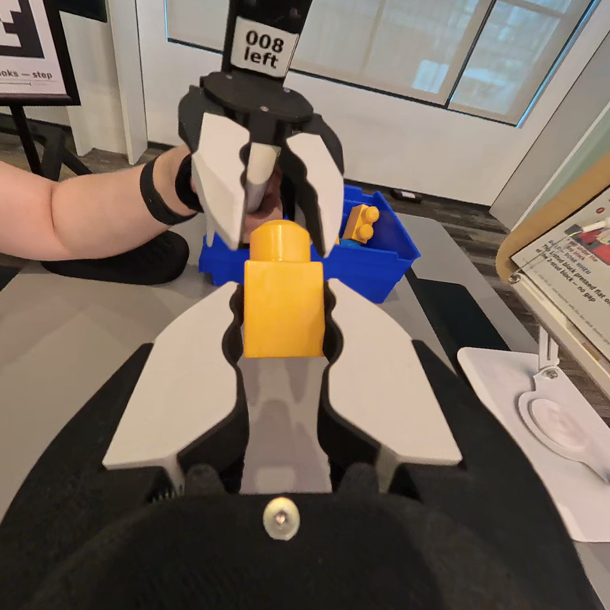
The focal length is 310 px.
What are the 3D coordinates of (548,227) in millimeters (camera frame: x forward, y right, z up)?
(368, 272, 87)

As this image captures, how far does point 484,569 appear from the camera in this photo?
47 millimetres

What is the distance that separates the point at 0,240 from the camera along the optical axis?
326 mm

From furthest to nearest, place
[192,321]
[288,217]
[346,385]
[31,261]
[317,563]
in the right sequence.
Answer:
[31,261] > [288,217] > [192,321] > [346,385] > [317,563]

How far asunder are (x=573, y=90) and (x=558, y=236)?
11.055 feet

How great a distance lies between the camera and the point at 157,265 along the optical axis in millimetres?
421

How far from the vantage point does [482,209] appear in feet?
11.07

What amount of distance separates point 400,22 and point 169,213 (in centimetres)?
291.3

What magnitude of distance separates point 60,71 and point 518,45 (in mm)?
3185

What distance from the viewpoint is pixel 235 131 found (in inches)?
6.79

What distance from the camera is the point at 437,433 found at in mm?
70

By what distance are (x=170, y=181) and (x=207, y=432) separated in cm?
28.2

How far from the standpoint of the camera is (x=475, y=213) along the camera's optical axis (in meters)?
3.21

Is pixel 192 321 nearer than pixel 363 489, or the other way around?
pixel 363 489

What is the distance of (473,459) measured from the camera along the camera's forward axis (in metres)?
0.07

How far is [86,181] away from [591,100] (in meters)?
3.53

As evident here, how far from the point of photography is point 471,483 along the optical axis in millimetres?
61

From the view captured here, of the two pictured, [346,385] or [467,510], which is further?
[346,385]

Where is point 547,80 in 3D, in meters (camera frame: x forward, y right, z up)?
(2.619, 1.936, 1.809)

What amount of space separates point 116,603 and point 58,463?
0.103ft

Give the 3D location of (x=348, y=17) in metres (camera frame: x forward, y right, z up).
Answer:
(2.241, 0.300, 2.066)

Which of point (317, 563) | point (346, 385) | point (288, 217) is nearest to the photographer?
point (317, 563)

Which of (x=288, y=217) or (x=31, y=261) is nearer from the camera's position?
(x=288, y=217)
